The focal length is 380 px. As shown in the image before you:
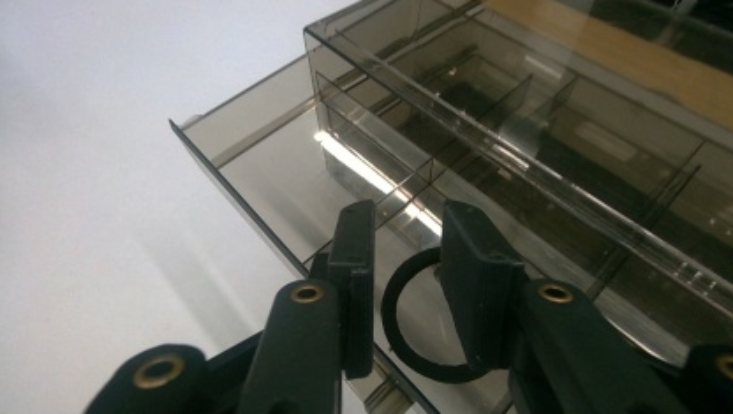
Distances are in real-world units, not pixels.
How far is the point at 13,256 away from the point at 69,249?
1.25 inches

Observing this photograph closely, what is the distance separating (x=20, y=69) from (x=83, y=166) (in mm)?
146

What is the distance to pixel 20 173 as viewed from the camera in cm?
26.1

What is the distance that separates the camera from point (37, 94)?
12.08 inches

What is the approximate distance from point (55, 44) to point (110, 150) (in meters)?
0.162

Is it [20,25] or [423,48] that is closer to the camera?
[423,48]

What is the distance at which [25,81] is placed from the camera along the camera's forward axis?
0.316m

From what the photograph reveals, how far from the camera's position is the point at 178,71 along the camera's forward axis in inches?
12.59

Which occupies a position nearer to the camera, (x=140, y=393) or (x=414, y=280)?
(x=140, y=393)

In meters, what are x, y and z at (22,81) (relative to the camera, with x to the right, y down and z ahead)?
(-0.284, -0.103, 0.316)

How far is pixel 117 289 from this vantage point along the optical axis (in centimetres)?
21.2

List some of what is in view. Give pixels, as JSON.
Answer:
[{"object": "black ring", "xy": [392, 328]}]

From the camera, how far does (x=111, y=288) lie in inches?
8.37

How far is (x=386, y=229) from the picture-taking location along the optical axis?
0.749 ft

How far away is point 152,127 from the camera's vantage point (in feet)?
0.927

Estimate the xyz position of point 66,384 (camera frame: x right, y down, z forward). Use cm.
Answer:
(-14.6, 8.6, 18.5)

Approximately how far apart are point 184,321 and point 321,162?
0.414 feet

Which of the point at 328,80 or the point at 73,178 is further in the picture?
the point at 73,178
